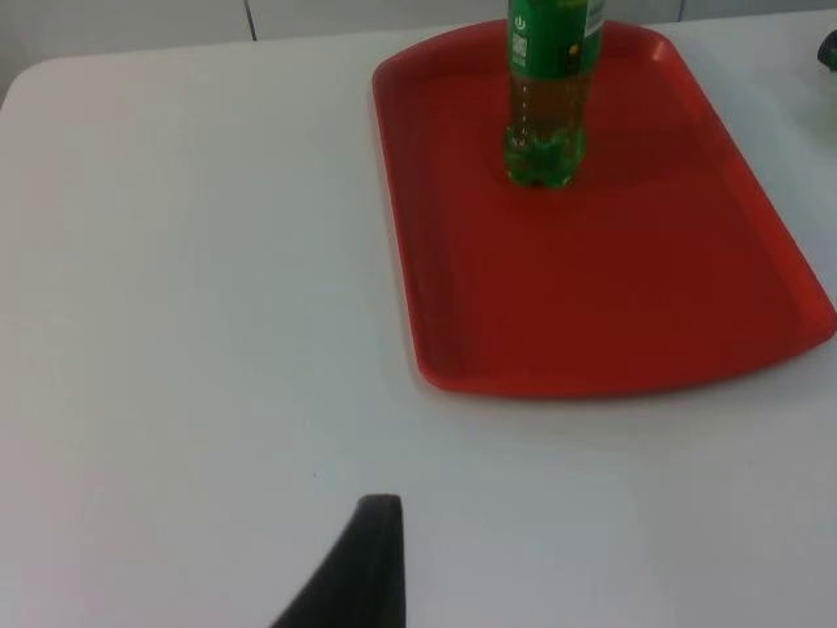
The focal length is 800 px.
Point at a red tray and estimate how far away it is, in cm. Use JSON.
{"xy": [628, 314], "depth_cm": 50.6}
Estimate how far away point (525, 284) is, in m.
0.525
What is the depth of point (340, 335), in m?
0.505
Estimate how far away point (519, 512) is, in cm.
42.5
